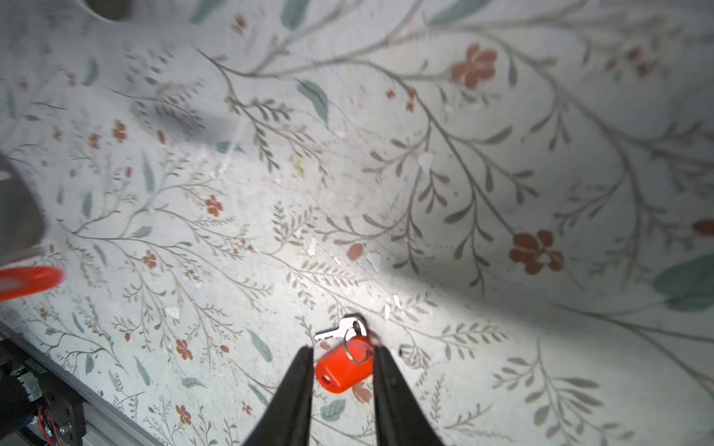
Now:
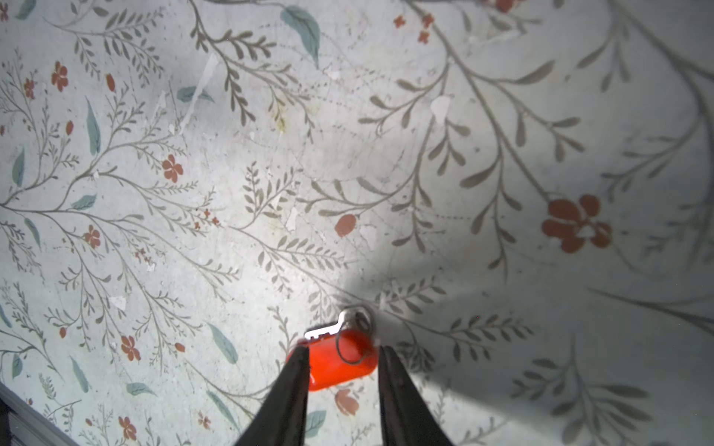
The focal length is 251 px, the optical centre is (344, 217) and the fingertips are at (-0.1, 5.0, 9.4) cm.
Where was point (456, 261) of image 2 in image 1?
[444, 280]
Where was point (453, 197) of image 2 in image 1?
[439, 230]
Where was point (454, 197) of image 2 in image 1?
[440, 230]
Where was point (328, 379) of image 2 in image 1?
[344, 375]
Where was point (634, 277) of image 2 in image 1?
[582, 294]
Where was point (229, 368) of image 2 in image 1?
[265, 365]
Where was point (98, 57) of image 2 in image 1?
[151, 116]
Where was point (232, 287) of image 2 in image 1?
[266, 300]
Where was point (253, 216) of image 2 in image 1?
[280, 244]
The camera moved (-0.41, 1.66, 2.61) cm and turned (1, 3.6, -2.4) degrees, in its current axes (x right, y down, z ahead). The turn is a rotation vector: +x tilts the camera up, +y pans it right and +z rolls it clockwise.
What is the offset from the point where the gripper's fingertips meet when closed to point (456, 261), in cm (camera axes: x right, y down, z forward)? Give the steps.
Match in image 1: (444, 280)
Lens distortion: small
Corrected for the turn = (444, 280) rotated by (-1, -3.6, 2.4) degrees = (424, 287)
Shift in x = 424 − 456 = -32 px
Pixels from centre = 424 − 344 = 80 px
Depth = (focal length × move right − pixels from centre × move ahead) ÷ shift = (251 × (-0.41) − 80 × 2.61) ÷ (-32) = (-102.91 − 208.8) ÷ (-32) = -311.71 ÷ (-32) = 9.7 cm
Right of the camera = (x − centre x) × depth ÷ focal length = (456 − 344) × 9.7 ÷ 251 = 4.3 cm
Down from the camera = (y − centre y) × depth ÷ focal length = (261 − 217) × 9.7 ÷ 251 = 1.7 cm
From the fingertips = (right, down, depth) − fingertips = (4.3, 1.7, 9.7) − (-0.1, 5.0, 9.4) = (4.4, -3.3, 0.3) cm
Between the fingers? no
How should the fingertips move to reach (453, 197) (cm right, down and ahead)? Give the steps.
Match in image 1: (439, 230)
Lens distortion: small
Corrected for the turn = (439, 230) rotated by (-1, -3.6, 2.4) degrees = (421, 238)
Shift in y = 238 − 197 = 41 px
Pixels from centre = 238 − 217 = 21 px
Depth = (focal length × move down − pixels from centre × move ahead) ÷ shift = (251 × 1.66 − 21 × 2.61) ÷ 41 = (416.66 − 54.81) ÷ 41 = 361.85 ÷ 41 = 8.8 cm
Right of the camera = (x − centre x) × depth ÷ focal length = (453 − 344) × 8.8 ÷ 251 = 3.8 cm
Down from the camera = (y − centre y) × depth ÷ focal length = (197 − 217) × 8.8 ÷ 251 = -0.7 cm
From the fingertips = (right, down, depth) − fingertips = (3.8, -0.7, 8.8) − (-0.1, 5.0, 9.4) = (3.9, -5.7, -0.6) cm
Between the fingers? no
